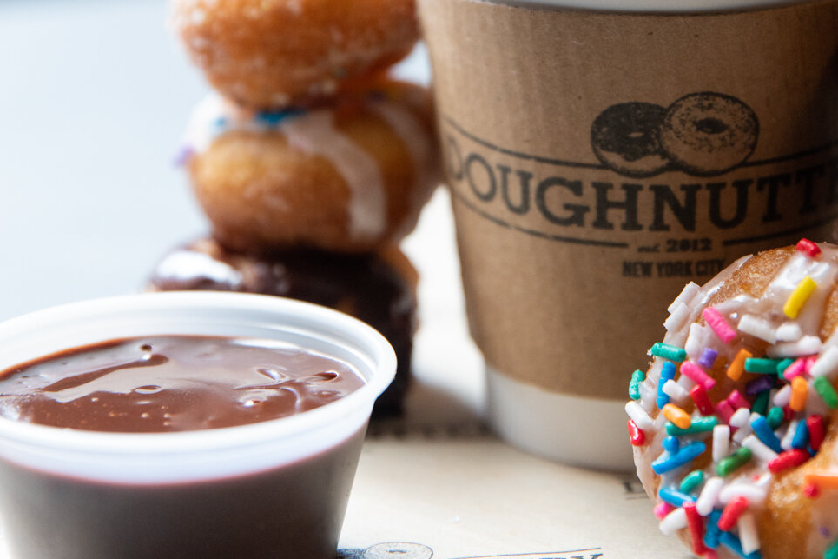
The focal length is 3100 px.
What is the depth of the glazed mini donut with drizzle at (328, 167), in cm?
50.5
